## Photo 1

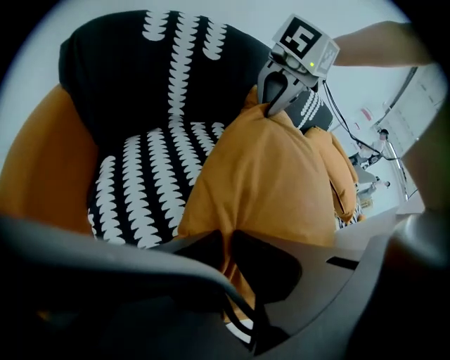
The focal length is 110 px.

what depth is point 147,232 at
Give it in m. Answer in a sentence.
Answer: The camera is 0.152 m from point 147,232.
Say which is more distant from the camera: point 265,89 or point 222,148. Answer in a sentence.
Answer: Point 265,89 is the farther one.
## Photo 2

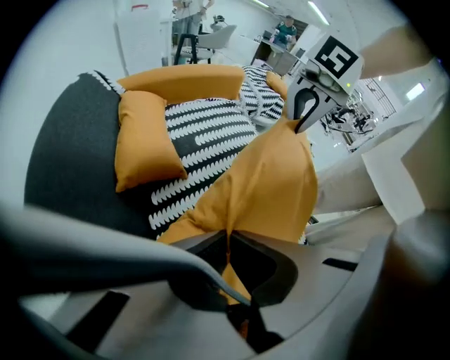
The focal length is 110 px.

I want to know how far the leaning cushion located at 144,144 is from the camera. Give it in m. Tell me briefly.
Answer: About 0.226 m.
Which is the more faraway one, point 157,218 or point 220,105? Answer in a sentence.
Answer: Point 220,105 lies farther out.
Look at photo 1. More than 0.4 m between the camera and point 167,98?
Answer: No
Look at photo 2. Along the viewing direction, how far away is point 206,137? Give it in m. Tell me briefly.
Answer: Depth: 0.387 m.
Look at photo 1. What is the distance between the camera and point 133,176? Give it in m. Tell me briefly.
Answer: Approximately 0.190 m.
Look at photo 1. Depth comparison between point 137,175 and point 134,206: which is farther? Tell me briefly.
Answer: point 137,175
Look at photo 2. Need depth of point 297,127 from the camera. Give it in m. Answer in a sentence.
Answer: It's about 0.186 m away.
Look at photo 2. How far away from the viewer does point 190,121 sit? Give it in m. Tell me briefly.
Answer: Estimated at 0.390 m.
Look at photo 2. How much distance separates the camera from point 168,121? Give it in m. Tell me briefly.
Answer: 0.368 m.
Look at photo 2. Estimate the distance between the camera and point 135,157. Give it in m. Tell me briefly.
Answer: 0.207 m, roughly.
